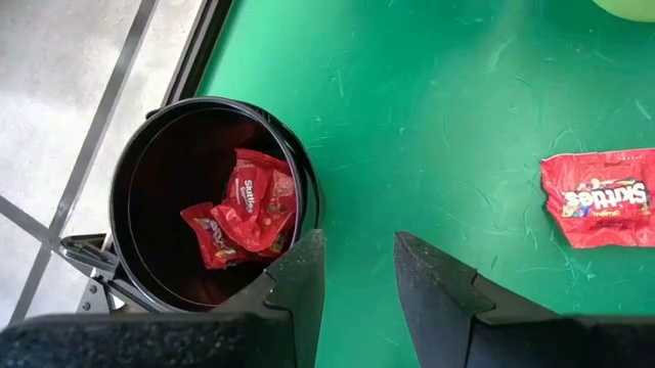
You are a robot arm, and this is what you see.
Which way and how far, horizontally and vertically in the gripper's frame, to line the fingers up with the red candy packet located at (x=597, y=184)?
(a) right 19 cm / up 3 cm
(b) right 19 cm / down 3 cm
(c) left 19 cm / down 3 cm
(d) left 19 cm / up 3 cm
b
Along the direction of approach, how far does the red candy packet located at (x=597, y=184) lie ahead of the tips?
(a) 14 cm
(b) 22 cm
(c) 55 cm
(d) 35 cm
a
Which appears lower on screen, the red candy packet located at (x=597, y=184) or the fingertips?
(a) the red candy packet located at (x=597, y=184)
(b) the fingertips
b
